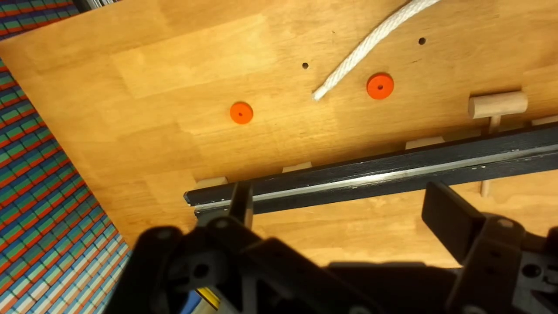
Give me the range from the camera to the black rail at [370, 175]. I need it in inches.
19.0 in
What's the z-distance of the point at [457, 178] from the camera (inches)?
18.3 in
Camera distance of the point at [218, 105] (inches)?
21.1 in
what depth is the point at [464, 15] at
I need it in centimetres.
40.7 cm
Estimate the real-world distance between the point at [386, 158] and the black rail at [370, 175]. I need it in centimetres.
3.5 cm
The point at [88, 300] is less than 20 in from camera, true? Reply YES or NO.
NO
